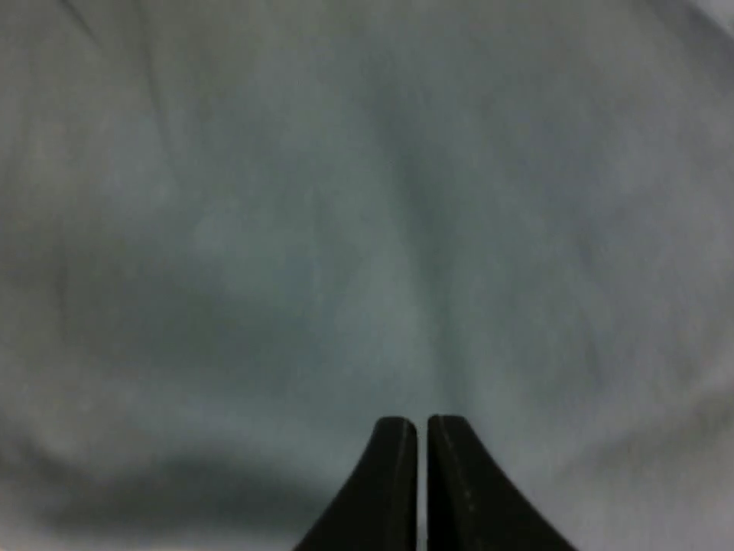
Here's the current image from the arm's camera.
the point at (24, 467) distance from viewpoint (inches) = 7.0
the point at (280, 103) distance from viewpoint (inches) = 7.3
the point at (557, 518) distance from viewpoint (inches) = 6.2
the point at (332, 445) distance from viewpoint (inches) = 6.7
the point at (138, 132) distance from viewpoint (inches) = 7.3
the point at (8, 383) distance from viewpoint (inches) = 7.1
